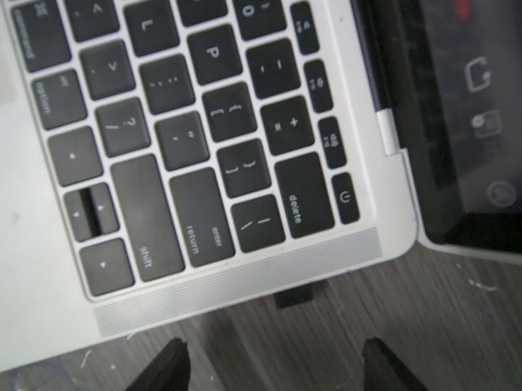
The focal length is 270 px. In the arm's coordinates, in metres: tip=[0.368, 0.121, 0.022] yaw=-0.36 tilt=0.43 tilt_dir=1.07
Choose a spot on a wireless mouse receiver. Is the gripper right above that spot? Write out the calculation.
Wireless mouse receiver: at (295, 294)
Going straight down, the gripper lands at: (280, 333)
Offset right in the picture: about 0.004 m
Offset up in the picture: about 0.017 m
Picture right, in the arm's axes = (cos(yaw), sin(yaw)) = (cos(-0.36), sin(-0.36)) = (0.936, -0.352)
Picture up, in the arm's axes = (-sin(yaw), cos(yaw)) = (0.352, 0.936)
Move = offset right * picture right + offset up * picture up = 0.004 * (0.936, -0.352) + 0.017 * (0.352, 0.936) = (0.010, 0.015) m
Goal = tip + move = (0.368, 0.121) + (0.010, 0.015) = (0.378, 0.136) m
Length of the move = sqrt(0.010^2 + 0.015^2) = 0.018 m
Lined up (within 0.02 m)? 0.018 < 0.02, so yes
